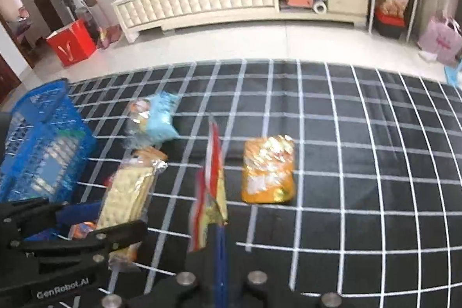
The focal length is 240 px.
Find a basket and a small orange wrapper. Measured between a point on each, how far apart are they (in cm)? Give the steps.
Basket: pixel (49, 143), depth ≈ 27.5 cm
Small orange wrapper: pixel (269, 157), depth ≈ 30.0 cm
Gap across the image ≈ 30.2 cm
Depth gap = 30.0 − 27.5 = 2.5 cm
Total distance = √(gap across the image² + depth gap²) = √(30.2² + 2.5²) = 30.3 cm
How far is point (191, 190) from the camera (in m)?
0.30
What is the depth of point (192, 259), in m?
0.09
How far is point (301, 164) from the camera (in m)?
0.29
